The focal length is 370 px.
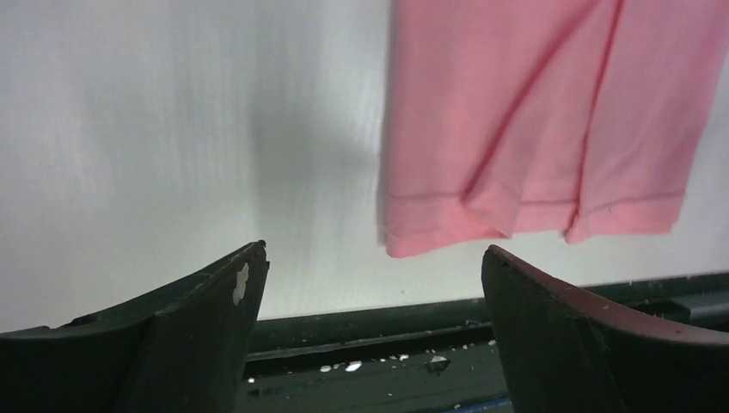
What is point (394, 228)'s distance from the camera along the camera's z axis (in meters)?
0.201

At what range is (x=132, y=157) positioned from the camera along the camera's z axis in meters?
0.155

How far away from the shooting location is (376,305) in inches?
8.96

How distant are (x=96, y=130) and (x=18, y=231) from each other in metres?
0.054

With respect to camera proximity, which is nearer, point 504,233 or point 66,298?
point 66,298

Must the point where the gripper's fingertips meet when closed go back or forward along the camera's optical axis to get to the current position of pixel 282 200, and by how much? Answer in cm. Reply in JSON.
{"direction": "forward", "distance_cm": 3.3}

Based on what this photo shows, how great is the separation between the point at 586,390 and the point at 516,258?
0.053 meters

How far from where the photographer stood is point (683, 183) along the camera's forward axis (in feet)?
0.864

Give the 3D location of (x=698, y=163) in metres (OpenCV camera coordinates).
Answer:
(0.244, -0.032, 0.273)

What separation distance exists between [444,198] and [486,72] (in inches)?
2.70

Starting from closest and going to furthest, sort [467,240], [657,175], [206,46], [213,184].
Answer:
[206,46]
[213,184]
[467,240]
[657,175]

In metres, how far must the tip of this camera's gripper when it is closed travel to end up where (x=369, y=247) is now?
0.060

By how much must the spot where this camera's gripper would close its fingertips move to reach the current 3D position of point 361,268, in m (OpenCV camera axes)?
(-0.005, 0.016, 0.064)

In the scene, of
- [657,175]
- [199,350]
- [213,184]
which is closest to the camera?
[199,350]

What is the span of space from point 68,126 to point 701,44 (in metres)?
0.342

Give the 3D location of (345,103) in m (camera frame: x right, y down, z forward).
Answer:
(-0.012, -0.048, 0.174)

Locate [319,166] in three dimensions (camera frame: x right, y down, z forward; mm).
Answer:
(-25, -20, 182)

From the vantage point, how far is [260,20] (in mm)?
151

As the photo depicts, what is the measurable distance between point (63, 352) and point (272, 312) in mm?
156

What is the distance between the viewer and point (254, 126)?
165 mm

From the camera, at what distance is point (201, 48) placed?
0.486 ft

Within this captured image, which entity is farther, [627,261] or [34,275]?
[627,261]

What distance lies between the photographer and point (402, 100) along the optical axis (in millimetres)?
181

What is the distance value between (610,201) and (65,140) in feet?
1.000

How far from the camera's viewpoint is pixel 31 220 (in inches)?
5.97

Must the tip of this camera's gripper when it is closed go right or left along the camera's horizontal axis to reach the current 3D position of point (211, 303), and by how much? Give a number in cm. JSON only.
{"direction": "left", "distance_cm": 4.3}

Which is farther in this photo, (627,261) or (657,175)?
(627,261)
